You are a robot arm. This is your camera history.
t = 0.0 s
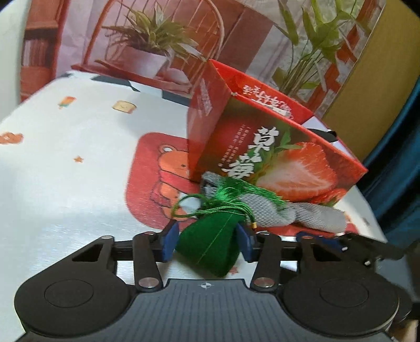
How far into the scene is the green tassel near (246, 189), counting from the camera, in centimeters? Around 23.4 cm.
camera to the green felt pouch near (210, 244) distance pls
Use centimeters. Around 14.8 cm.
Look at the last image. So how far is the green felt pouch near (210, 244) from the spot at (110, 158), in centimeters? Around 16.7 cm.
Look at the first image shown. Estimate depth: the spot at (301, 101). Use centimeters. Around 65.4 cm.
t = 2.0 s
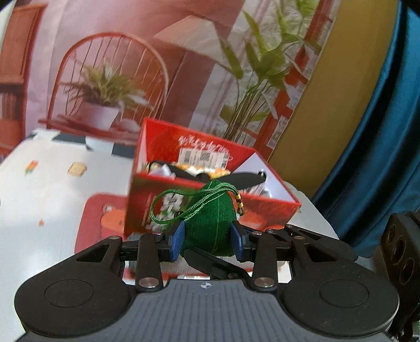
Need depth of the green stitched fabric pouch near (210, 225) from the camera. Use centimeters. Around 15.0 cm.
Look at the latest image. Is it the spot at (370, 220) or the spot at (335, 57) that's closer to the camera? The spot at (370, 220).
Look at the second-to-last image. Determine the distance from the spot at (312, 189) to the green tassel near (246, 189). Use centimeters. Around 13.8 cm.
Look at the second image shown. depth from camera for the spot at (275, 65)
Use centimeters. Around 60.8 cm.
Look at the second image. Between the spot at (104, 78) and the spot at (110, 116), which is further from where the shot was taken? The spot at (110, 116).
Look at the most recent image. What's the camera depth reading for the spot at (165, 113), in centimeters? Around 64.0 cm.
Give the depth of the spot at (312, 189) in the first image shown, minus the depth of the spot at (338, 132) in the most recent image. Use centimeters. -39.6 cm.
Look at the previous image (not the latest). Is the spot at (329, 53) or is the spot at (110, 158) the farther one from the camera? The spot at (329, 53).
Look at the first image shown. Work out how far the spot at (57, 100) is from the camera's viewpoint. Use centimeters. Around 26.0 cm.
